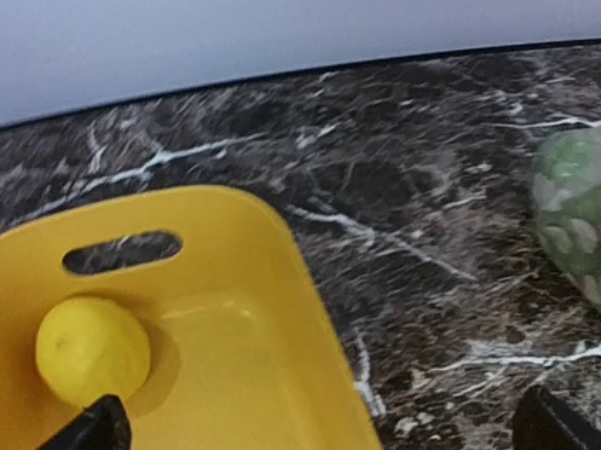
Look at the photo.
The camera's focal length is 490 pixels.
Query: Imagine wiping the image blank with a sideways stroke beginning at the right border. Does the lemon vanish ahead of the centre point?
Result: no
Query: From the wrist camera's view, which side of the lemon faces away from the gripper: left or right?
Result: left
